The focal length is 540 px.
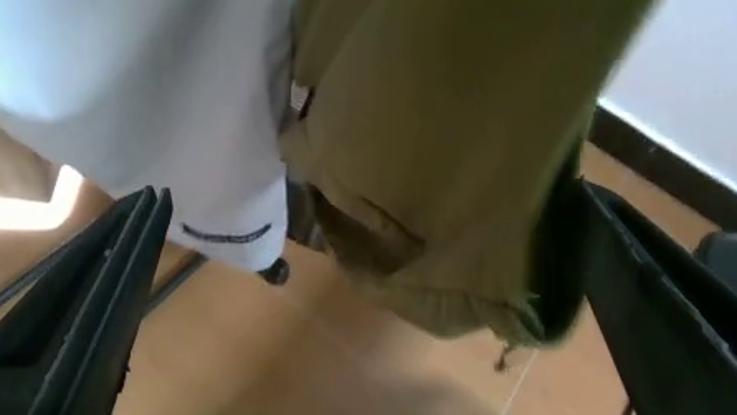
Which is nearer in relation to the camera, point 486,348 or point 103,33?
point 103,33

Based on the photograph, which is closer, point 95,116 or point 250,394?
point 95,116

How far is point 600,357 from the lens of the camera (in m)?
0.999

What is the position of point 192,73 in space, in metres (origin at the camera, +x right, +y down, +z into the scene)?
(-0.138, -0.105, 0.417)

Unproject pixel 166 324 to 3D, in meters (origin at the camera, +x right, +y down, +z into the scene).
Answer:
(-0.312, 0.179, 0.805)

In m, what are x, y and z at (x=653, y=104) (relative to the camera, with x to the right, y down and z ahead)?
(0.632, -0.229, 1.269)

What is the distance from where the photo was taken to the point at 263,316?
33.75 inches

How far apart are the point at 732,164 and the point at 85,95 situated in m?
1.320

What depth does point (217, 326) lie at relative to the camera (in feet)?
2.713

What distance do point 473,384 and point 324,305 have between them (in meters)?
0.277

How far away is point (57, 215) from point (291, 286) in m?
0.403

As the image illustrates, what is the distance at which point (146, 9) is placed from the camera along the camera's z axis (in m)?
0.361

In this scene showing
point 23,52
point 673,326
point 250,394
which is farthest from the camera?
point 250,394

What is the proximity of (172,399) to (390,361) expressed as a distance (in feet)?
1.125

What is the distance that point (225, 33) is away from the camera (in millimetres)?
401

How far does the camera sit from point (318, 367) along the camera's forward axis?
0.837m

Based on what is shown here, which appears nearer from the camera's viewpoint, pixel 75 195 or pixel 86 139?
pixel 86 139

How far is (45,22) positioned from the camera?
35.8 cm

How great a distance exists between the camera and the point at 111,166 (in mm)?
467

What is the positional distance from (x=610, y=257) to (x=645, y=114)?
4.251 ft

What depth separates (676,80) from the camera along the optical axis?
121.0cm

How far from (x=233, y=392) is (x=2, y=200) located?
467 mm

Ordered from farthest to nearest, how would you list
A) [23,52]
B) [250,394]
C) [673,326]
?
1. [250,394]
2. [23,52]
3. [673,326]
